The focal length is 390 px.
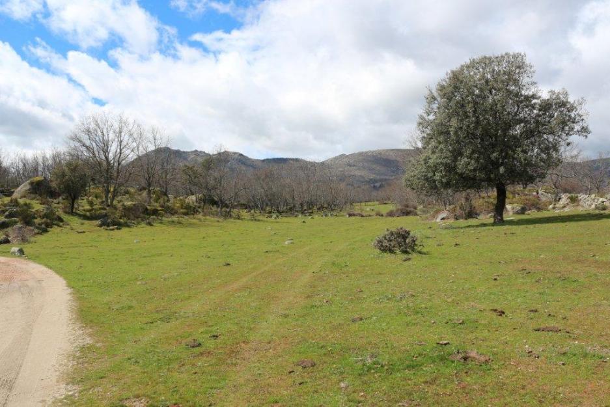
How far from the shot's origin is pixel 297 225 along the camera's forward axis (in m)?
66.8

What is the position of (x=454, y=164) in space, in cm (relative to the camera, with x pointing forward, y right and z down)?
(3669, 1401, -367)

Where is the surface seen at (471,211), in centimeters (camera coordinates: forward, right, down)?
(5053, 2157, 101)

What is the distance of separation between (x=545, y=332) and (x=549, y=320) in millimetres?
1109

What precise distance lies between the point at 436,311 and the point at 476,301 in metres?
1.83

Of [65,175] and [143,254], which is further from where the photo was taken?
[65,175]

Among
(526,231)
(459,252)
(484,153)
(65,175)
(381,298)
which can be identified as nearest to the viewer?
(381,298)

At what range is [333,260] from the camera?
2539 cm

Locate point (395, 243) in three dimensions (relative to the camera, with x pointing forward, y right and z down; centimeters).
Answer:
(2580, 598, 262)

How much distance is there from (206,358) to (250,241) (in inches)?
1231

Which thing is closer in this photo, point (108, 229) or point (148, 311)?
point (148, 311)

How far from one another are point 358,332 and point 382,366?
2.48 meters

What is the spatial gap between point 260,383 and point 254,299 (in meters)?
8.42

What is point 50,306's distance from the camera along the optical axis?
56.2 ft

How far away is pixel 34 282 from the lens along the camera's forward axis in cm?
2209

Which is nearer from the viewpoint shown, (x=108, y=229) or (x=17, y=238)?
(x=17, y=238)

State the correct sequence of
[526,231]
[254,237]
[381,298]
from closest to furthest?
[381,298], [526,231], [254,237]

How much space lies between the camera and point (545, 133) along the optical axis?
35.6 m

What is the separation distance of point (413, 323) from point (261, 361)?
4.65 metres

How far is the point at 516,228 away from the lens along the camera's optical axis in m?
32.0

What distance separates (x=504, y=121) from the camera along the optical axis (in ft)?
120

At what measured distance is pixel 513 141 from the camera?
36250 millimetres

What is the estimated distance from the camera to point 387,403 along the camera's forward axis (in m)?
7.46
